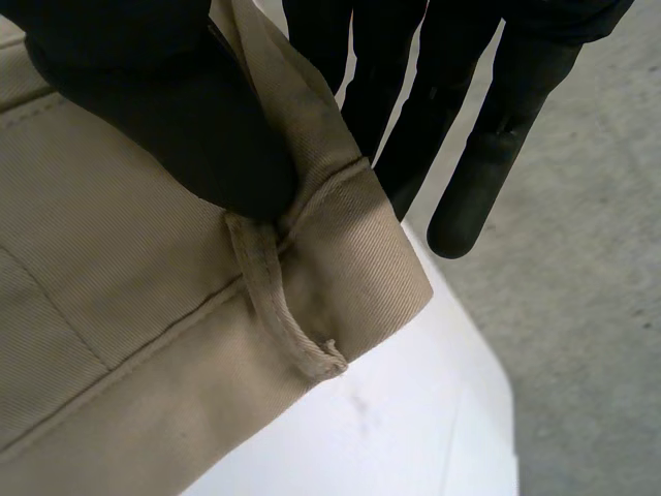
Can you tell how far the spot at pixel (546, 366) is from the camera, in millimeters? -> Around 639 mm.
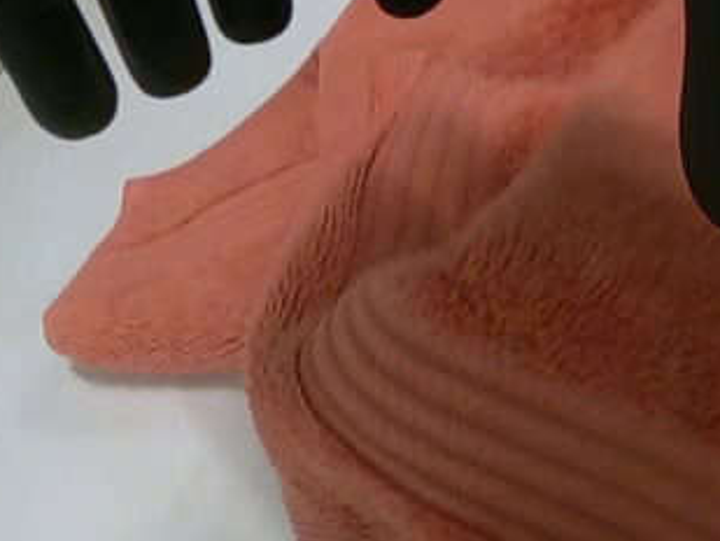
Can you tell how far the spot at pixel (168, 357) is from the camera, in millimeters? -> Around 285 mm.
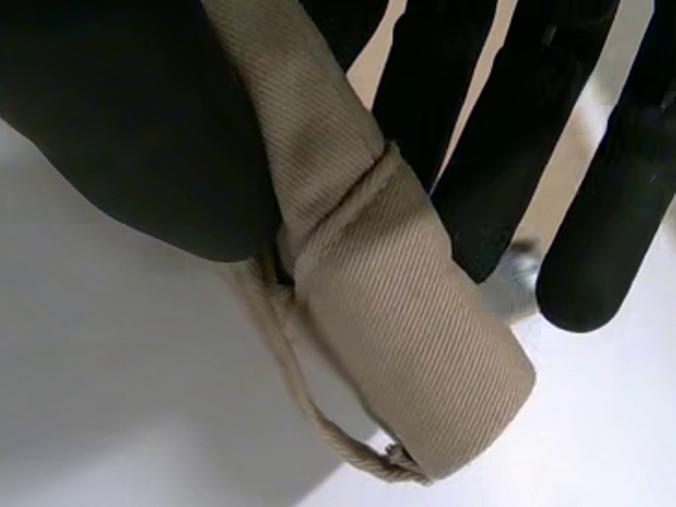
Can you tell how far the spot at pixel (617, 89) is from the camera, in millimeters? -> Around 603 mm.
